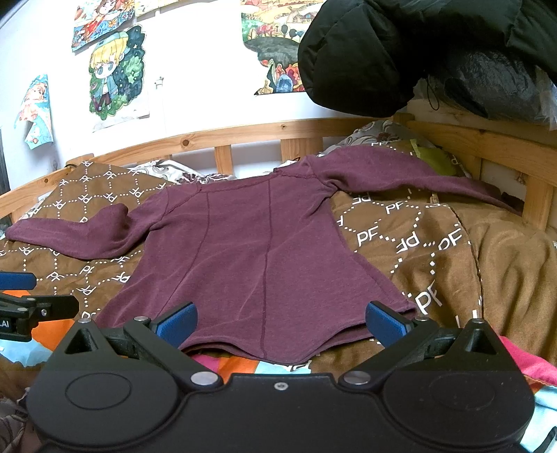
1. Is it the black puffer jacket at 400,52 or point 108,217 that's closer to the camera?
the black puffer jacket at 400,52
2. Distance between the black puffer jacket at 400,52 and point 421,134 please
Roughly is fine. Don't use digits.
twenty-seven centimetres
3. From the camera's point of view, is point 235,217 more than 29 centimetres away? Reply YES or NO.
YES
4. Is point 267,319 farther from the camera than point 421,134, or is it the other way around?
point 421,134
